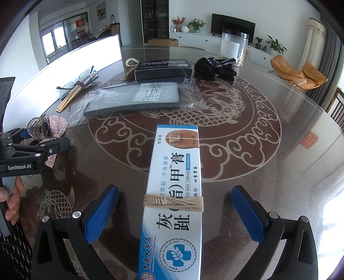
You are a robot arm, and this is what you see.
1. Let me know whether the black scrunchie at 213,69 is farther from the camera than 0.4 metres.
nope
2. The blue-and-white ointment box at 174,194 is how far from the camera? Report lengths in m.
0.088
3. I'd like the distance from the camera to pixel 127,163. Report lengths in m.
0.131
